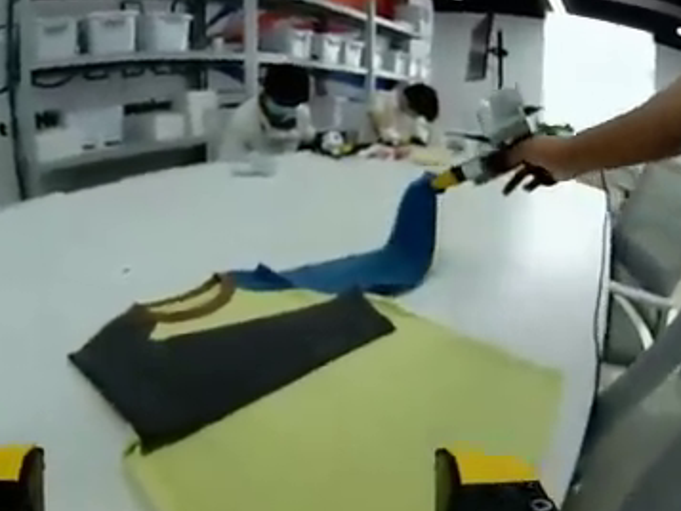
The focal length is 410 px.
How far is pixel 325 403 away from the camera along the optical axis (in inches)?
13.02

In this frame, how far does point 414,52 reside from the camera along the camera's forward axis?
4.68 meters

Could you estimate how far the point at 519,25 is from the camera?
4.91 meters

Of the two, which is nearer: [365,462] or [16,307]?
[365,462]

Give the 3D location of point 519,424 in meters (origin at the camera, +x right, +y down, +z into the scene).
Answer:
(0.171, 0.146, 0.321)

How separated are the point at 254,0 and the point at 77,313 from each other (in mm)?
2657

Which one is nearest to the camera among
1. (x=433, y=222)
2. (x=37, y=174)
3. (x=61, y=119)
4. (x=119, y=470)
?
(x=119, y=470)

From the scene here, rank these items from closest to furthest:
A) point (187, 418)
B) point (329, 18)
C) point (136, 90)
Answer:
point (187, 418), point (136, 90), point (329, 18)

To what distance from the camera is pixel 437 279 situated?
586 millimetres

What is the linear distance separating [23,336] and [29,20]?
1931mm

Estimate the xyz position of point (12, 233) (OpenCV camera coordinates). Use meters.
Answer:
(-0.653, -0.053, 0.620)

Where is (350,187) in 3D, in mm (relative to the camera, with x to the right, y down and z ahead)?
(28, -180, 1077)

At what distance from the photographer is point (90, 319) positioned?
1.311ft

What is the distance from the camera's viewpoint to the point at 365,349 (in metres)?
0.41

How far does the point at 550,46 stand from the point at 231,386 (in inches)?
247.58

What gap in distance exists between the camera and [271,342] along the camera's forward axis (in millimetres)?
402

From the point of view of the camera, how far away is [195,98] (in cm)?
234.2

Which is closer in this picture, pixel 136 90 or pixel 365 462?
pixel 365 462

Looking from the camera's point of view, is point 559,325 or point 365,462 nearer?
point 365,462

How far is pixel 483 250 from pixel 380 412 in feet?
1.56

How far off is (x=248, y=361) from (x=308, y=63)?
3.13 metres

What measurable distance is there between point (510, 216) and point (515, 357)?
626 millimetres

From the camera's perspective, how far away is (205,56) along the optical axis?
2.20 metres
